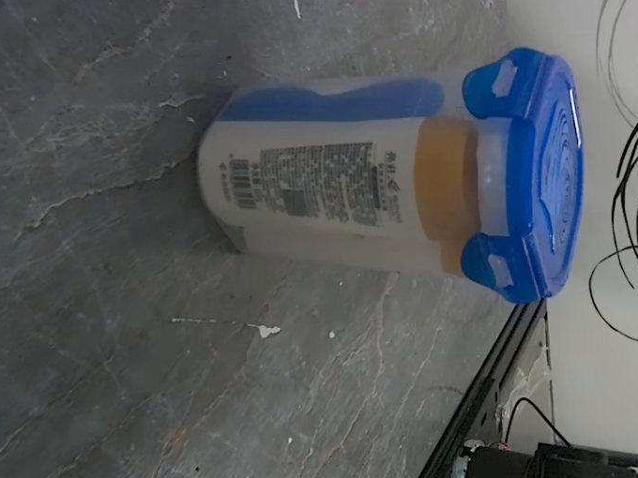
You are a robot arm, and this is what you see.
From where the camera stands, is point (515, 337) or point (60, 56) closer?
Point (60, 56).
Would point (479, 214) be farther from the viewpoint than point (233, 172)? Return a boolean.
False
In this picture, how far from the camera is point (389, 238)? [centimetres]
24.1 cm.
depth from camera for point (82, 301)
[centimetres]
24.7 cm.
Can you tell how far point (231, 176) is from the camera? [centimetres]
27.1 cm.
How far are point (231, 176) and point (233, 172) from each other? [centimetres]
0.2 cm.
